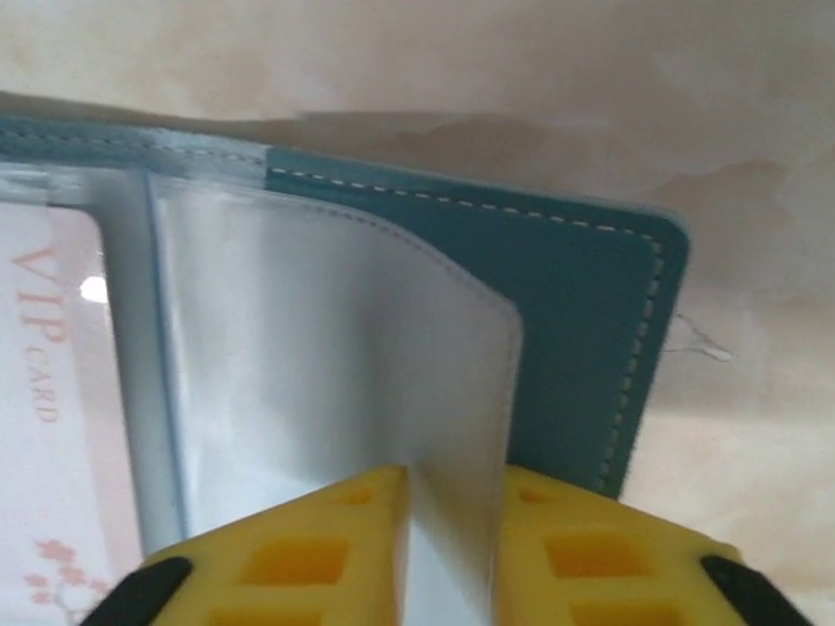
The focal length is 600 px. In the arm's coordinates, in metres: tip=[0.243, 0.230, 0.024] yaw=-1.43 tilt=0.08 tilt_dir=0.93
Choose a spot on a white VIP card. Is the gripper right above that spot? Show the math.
White VIP card: pixel (44, 497)
Going straight down, the gripper lands at: (447, 493)
Error right in the picture ≈ -0.070 m
Error up in the picture ≈ -0.007 m
Picture right, in the arm's axes = (cos(yaw), sin(yaw)) = (cos(-1.43), sin(-1.43)) = (0.140, -0.990)
Picture up, in the arm's axes = (-sin(yaw), cos(yaw)) = (0.990, 0.140)
Move = error right · picture right + error up · picture up = -0.070 · (0.140, -0.990) + (-0.007) · (0.990, 0.140) = (-0.017, 0.068) m
New position = tip + move = (0.243, 0.230) + (-0.017, 0.068) = (0.226, 0.298) m
Length of the move = √((-0.017)² + 0.068²) = 0.070 m
Lined up (within 0.02 m)? 0.070 ≥ 0.02, so no
